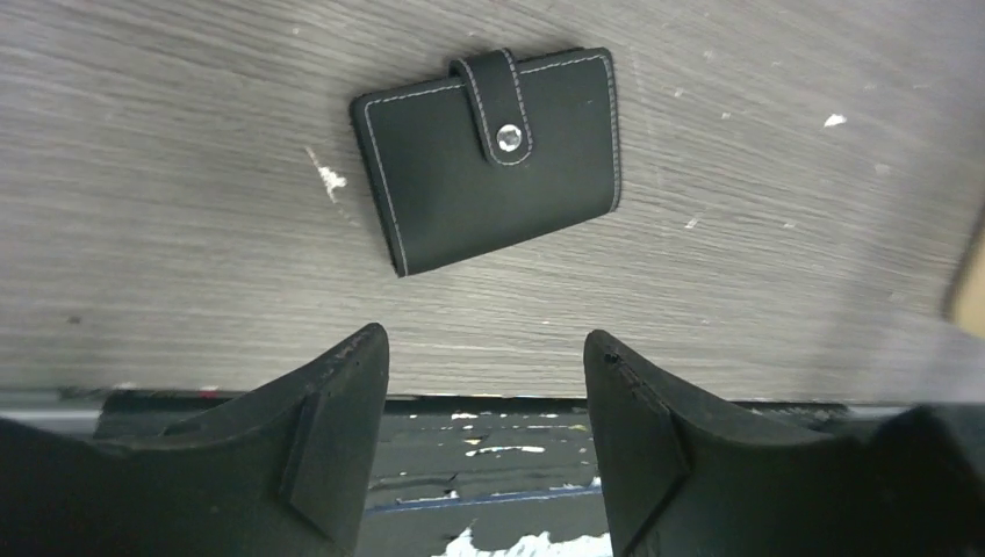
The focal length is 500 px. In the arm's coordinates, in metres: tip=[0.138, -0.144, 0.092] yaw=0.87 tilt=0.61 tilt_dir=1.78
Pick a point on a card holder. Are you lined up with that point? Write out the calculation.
Card holder: pixel (490, 142)
Going straight down, the gripper lands at: (422, 267)
Error right in the image ≈ 0.026 m
Error up in the image ≈ 0.050 m
Image right, in the arm's axes = (cos(yaw), sin(yaw)) = (cos(0.87), sin(0.87)) = (0.645, 0.764)
Image up, in the arm's axes = (-sin(yaw), cos(yaw)) = (-0.764, 0.645)
Move = error right × image right + error up × image up = 0.026 × (0.645, 0.764) + 0.050 × (-0.764, 0.645) = (-0.021, 0.052) m
Goal = tip + move = (0.138, -0.144) + (-0.021, 0.052) = (0.117, -0.092) m
Length of the move = √((-0.021)² + 0.052²) = 0.056 m
Lined up (within 0.02 m)? 0.056 ≥ 0.02, so no
